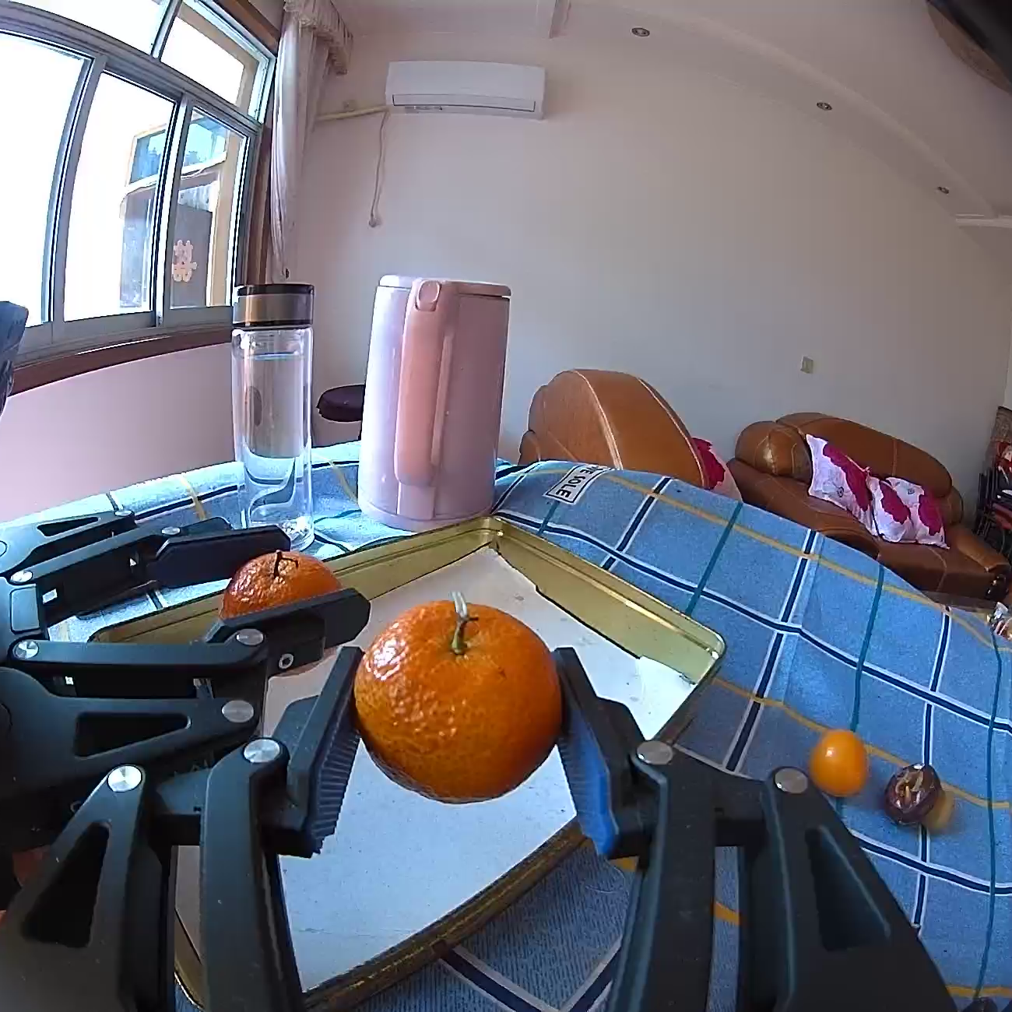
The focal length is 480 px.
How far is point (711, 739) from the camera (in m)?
0.226
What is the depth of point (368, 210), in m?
2.049
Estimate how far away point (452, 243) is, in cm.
211.2
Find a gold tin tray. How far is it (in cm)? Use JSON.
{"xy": [623, 613], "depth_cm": 28.4}
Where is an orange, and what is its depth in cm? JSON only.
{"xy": [455, 690], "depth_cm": 8.7}
